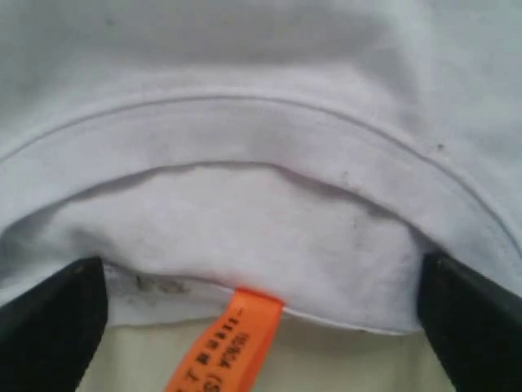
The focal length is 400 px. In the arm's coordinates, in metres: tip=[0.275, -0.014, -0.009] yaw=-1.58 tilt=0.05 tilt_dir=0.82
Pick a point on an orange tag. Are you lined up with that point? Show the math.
Orange tag: at (247, 332)
Where the gripper would land: (265, 285)
Error right in the image ≈ -0.004 m
Error up in the image ≈ 0.003 m
Image right, in the arm's axes = (cos(yaw), sin(yaw)) = (cos(-1.58), sin(-1.58)) = (-0.009, -1.000)
Image up, in the arm's axes = (-sin(yaw), cos(yaw)) = (1.000, -0.009)
Move = error right * image right + error up * image up = -0.004 * (-0.009, -1.000) + 0.003 * (1.000, -0.009) = (0.003, 0.004) m
New position = tip + move = (0.275, -0.014) + (0.003, 0.004) = (0.278, -0.010) m
Distance to move = sqrt(0.003^2 + 0.004^2) = 0.005 m
Lined up (within 0.02 m)? 0.005 < 0.02, so yes
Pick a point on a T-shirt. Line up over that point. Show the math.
T-shirt: at (285, 149)
Where the gripper would land: (265, 285)
Error right in the image ≈ 0.005 m
Error up in the image ≈ 0.041 m
Image right, in the arm's axes = (cos(yaw), sin(yaw)) = (cos(-1.58), sin(-1.58)) = (-0.009, -1.000)
Image up, in the arm's axes = (-sin(yaw), cos(yaw)) = (1.000, -0.009)
Move = error right * image right + error up * image up = 0.005 * (-0.009, -1.000) + 0.041 * (1.000, -0.009) = (0.041, -0.005) m
New position = tip + move = (0.275, -0.014) + (0.041, -0.005) = (0.316, -0.019) m
Distance to move = sqrt(0.041^2 + (-0.005)^2) = 0.041 m
Lined up to begin with (within 0.02 m)? 0.041 >= 0.02, so no
